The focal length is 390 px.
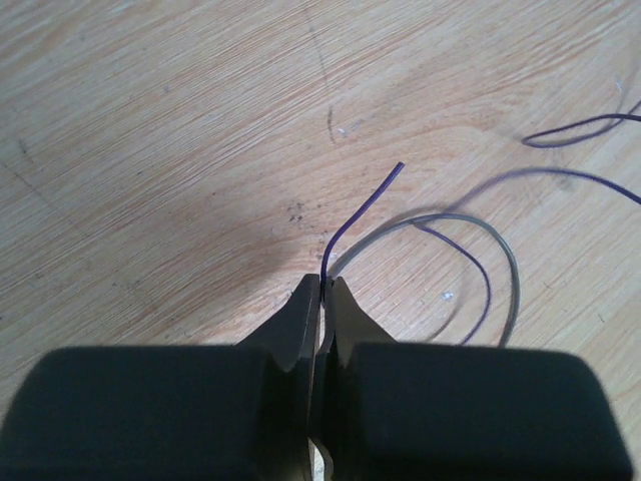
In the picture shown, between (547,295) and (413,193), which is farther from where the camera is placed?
(547,295)

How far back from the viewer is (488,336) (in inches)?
8.49

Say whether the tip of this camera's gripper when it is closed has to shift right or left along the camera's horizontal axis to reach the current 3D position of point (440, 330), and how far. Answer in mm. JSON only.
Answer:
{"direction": "right", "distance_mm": 68}

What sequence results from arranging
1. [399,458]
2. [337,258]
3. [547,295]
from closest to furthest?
[399,458], [337,258], [547,295]

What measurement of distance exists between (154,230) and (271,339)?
0.09 m

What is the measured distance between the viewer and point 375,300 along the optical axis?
19.0 centimetres

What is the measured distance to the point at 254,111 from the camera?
0.17 m

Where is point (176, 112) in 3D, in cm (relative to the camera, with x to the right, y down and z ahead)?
(-5.7, -5.1, 15.4)

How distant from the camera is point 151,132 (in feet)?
0.50

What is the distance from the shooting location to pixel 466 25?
0.650ft

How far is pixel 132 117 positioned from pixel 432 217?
0.14 metres

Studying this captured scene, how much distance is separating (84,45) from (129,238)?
0.07 m

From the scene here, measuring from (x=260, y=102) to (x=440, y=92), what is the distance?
92 millimetres

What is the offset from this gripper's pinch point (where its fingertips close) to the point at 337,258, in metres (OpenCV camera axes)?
(0.014, -0.010, 0.032)

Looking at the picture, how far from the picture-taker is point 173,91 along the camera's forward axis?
6.04 inches

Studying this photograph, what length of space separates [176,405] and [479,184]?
0.671ft

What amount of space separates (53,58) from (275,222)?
0.331 ft

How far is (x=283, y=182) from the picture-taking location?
171mm

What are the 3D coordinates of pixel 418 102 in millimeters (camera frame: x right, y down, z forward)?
(48, -68, 191)

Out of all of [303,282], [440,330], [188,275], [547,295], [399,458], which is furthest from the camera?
[547,295]

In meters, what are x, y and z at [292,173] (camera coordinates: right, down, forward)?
(-0.012, -0.030, 0.172)

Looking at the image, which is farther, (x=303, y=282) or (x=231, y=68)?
(x=231, y=68)

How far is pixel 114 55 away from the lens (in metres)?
0.15

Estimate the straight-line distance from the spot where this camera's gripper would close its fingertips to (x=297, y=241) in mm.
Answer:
31

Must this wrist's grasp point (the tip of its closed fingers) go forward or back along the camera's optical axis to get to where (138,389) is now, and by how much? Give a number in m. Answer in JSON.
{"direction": "back", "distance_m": 0.117}

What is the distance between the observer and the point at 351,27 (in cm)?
17.7

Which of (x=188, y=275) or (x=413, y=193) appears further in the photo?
(x=413, y=193)
